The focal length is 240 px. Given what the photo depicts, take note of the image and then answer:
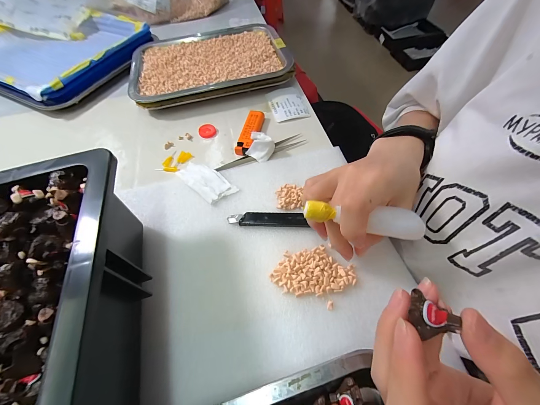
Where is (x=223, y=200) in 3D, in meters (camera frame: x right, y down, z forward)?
(-0.055, -0.003, 0.277)

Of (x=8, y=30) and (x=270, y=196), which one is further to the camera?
(x=8, y=30)

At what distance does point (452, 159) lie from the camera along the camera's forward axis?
0.197 m

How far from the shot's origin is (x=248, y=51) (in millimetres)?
413

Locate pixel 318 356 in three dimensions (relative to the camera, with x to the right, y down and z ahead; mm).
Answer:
(39, 125, 191)

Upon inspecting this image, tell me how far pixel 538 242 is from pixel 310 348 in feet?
0.553

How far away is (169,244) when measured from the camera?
24.9 centimetres

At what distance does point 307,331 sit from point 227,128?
11.33 inches

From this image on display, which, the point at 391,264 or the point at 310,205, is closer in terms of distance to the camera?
the point at 310,205

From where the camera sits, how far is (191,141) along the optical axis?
1.127ft

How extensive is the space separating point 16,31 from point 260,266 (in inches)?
27.55

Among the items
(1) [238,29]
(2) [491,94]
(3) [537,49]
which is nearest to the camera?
(3) [537,49]

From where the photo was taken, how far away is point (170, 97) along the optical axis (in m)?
0.353

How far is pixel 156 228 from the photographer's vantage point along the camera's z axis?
26.2 centimetres

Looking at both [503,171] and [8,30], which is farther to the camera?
[8,30]

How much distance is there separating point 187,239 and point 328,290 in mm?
152

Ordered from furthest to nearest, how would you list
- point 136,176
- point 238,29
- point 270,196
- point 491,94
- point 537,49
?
point 238,29 > point 136,176 > point 270,196 > point 491,94 > point 537,49

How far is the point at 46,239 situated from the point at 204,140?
22.0cm

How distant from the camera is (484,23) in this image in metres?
0.207

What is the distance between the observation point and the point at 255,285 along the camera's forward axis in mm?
227

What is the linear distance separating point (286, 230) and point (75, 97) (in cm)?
40.7

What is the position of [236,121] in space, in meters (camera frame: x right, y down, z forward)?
(-0.052, -0.124, 0.364)

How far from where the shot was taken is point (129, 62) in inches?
16.91
